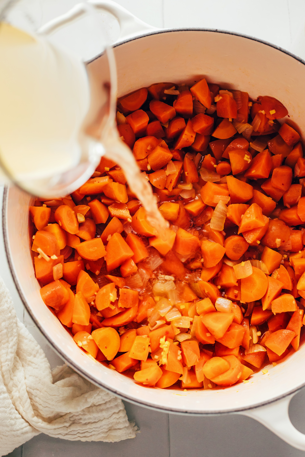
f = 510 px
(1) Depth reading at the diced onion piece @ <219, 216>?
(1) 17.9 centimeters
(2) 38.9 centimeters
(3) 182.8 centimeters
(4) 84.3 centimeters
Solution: (2)
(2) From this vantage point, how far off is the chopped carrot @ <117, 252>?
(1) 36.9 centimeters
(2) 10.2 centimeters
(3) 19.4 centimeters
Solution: (1)
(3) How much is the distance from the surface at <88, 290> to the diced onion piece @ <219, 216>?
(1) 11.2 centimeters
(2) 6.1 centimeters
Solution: (1)
